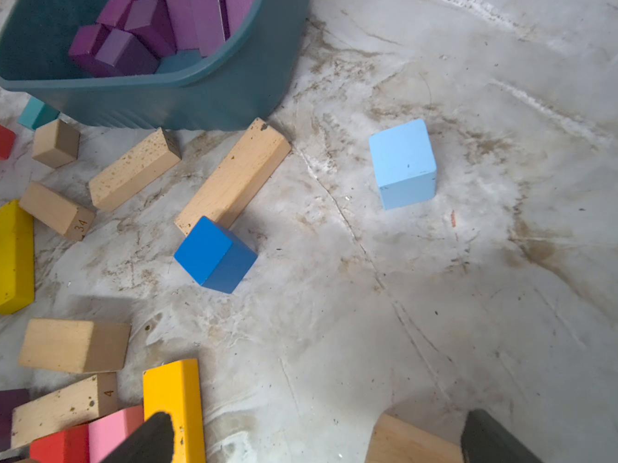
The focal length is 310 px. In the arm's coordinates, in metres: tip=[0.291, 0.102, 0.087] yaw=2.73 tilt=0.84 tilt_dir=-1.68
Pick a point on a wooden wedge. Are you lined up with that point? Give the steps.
Wooden wedge: at (410, 460)
Where the gripper would land if lowered vertically: (364, 402)
Error right in the image: about 0.023 m
Error up in the image: about -0.015 m
Image right, in the arm's axes = (cos(yaw), sin(yaw)) = (cos(2.73), sin(2.73)) = (-0.916, 0.400)
Image up, in the arm's axes = (-sin(yaw), cos(yaw)) = (-0.400, -0.916)
Move = error right * image right + error up * image up = 0.023 * (-0.916, 0.400) + (-0.015) * (-0.400, -0.916) = (-0.015, 0.023) m
New position = tip + move = (0.291, 0.102) + (-0.015, 0.023) = (0.276, 0.125) m
Length of the move = sqrt((-0.015)^2 + 0.023^2) = 0.027 m
Lined up (within 0.02 m)? 0.027 >= 0.02, so no
